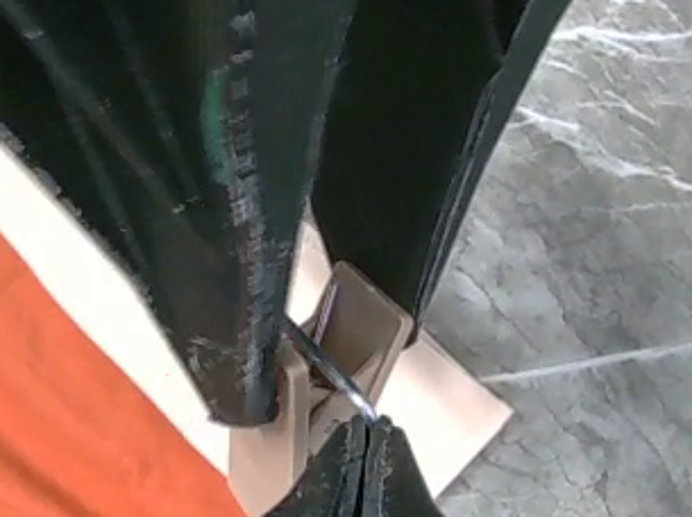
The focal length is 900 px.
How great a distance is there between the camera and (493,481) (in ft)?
0.882

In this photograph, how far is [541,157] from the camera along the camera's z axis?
287mm

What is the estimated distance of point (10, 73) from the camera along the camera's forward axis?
108 mm

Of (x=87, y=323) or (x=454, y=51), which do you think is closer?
(x=454, y=51)

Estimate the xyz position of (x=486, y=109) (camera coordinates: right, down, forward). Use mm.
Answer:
(21, -22, 134)

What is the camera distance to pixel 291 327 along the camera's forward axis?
0.148 metres

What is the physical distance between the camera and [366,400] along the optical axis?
0.145 metres

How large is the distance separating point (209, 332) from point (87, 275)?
0.597 ft

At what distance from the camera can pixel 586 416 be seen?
26.8 cm

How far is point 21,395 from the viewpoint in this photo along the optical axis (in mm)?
299

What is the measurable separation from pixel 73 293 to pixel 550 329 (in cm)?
15.7

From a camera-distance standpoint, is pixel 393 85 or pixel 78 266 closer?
pixel 393 85

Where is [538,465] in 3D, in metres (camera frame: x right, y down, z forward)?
(0.059, 0.064, 0.268)

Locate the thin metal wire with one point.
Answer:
(334, 375)

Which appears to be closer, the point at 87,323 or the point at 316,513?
the point at 316,513

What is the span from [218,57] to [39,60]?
0.026 meters

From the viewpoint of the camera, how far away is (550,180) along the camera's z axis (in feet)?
0.934

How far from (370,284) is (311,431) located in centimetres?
2.9
